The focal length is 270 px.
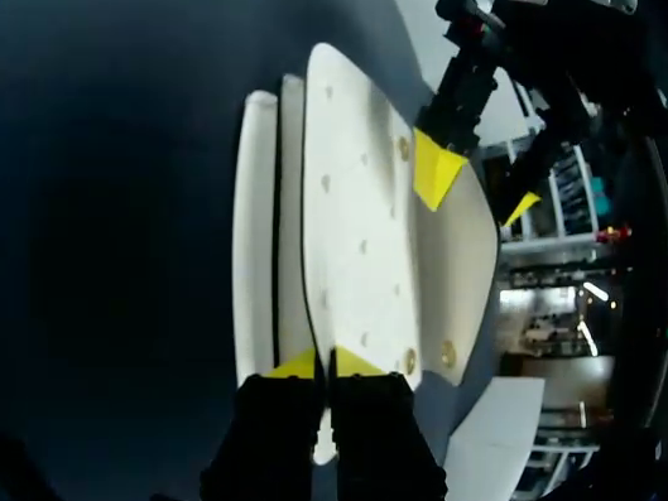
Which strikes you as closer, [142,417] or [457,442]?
[142,417]

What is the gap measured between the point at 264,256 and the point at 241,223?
0.85 inches

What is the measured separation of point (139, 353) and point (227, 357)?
4.7 centimetres

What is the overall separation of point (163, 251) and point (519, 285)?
3.082 metres

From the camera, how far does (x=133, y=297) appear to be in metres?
0.095

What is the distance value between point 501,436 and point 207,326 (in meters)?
0.458

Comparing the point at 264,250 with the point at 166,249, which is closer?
the point at 166,249

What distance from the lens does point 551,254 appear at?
2082 millimetres

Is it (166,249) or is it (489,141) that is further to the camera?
(489,141)

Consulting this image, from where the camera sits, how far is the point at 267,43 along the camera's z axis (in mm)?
158

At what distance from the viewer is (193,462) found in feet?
0.321

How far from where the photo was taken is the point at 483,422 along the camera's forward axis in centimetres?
34.8

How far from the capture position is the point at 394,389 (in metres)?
0.072

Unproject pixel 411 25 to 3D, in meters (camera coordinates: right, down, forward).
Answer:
(0.159, -0.447, 0.380)

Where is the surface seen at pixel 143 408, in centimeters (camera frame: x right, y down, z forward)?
(-9.1, 7.6, 8.8)

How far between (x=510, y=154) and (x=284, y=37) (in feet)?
9.589

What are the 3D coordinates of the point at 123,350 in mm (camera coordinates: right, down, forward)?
(-95, 46, 88)

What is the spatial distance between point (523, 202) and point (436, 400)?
0.865ft

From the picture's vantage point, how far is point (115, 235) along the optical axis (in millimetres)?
92

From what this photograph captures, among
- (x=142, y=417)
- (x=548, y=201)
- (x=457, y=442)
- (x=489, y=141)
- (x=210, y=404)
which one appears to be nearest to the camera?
(x=142, y=417)

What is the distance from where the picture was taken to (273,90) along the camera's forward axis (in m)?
0.160

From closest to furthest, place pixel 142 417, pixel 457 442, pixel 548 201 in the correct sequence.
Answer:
pixel 142 417
pixel 457 442
pixel 548 201

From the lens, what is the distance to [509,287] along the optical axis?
7.959 ft
